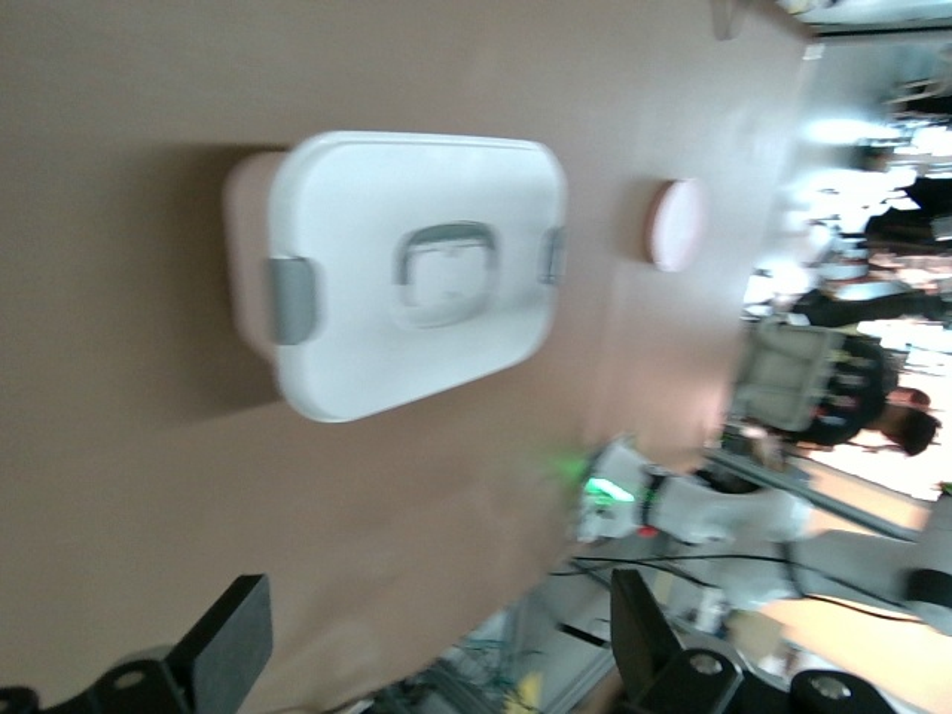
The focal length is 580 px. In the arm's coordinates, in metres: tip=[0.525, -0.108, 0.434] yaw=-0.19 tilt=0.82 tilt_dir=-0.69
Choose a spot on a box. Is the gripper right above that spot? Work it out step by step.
Box: pixel (374, 194)
Where the gripper would land: (82, 273)
Offset right in the image ≈ 0.184 m
Offset up in the image ≈ 0.053 m
Image right, in the arm's axes = (cos(yaw), sin(yaw)) = (cos(-0.19), sin(-0.19)) = (0.982, -0.189)
Image up, in the arm's axes = (-sin(yaw), cos(yaw)) = (0.189, 0.982)
Move = offset right · image right + offset up · image up = 0.184 · (0.982, -0.189) + 0.053 · (0.189, 0.982) = (0.191, 0.017) m
New position = tip + move = (0.525, -0.108) + (0.191, 0.017) = (0.716, -0.091) m
Distance to move = √(0.191² + 0.017²) = 0.192 m
Lined up (within 0.02 m)? 0.192 ≥ 0.02, so no
